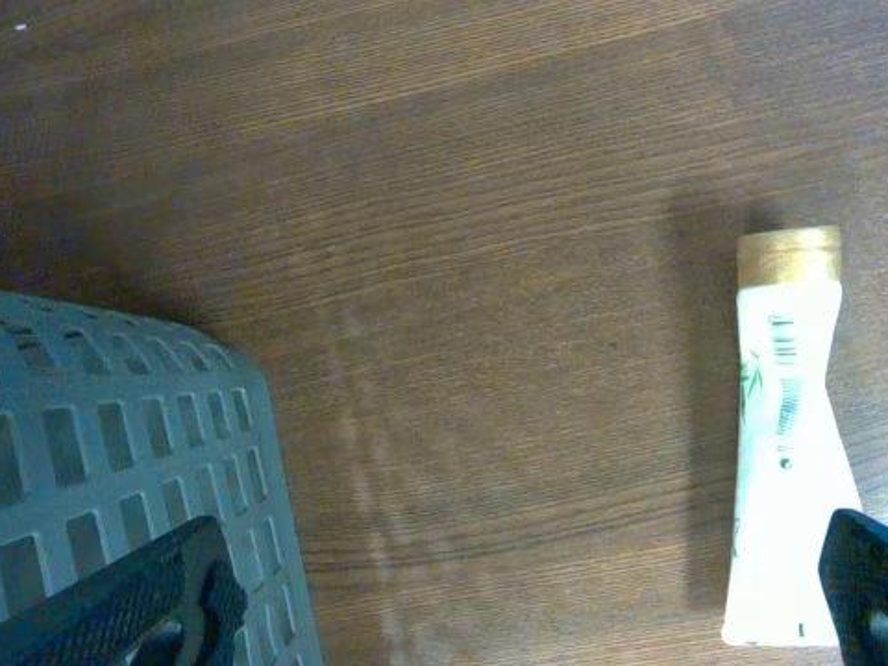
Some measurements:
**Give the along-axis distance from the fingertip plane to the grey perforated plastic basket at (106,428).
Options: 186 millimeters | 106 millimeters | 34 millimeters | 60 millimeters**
106 millimeters

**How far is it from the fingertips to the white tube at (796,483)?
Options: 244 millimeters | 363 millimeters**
244 millimeters

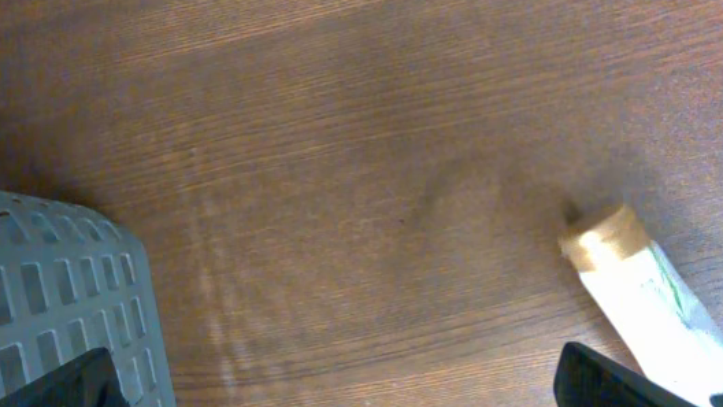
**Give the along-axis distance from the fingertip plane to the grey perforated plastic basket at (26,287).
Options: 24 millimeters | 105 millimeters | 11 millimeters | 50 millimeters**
105 millimeters

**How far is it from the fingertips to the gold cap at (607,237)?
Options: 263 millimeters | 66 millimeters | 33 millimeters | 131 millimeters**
263 millimeters

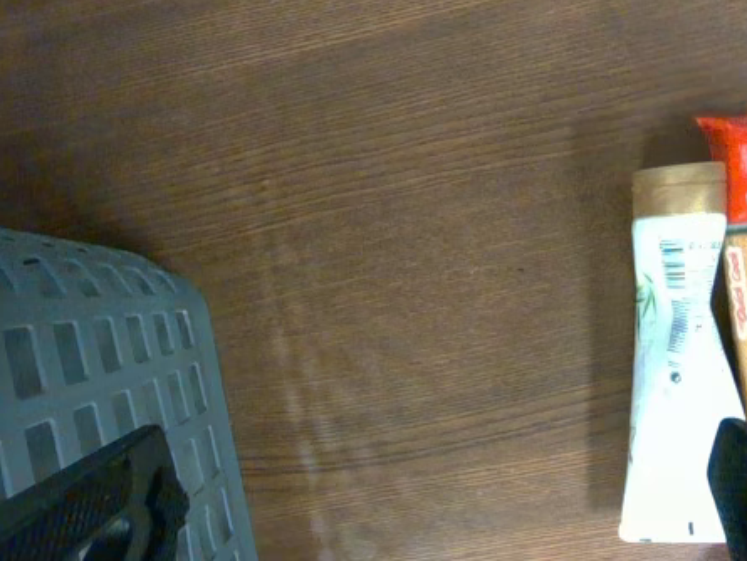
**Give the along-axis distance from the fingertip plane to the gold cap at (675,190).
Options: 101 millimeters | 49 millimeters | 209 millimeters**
209 millimeters

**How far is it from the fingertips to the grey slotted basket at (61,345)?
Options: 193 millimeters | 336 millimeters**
193 millimeters

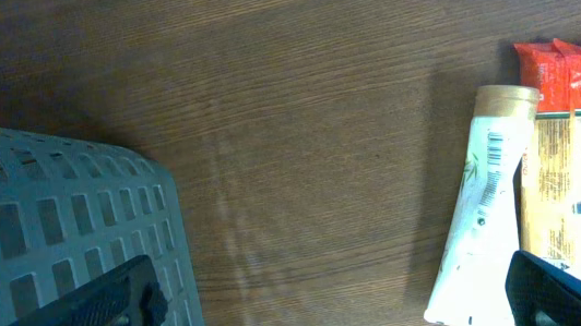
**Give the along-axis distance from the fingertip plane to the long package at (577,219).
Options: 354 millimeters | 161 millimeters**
161 millimeters

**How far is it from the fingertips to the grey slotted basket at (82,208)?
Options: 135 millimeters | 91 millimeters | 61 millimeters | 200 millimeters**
200 millimeters

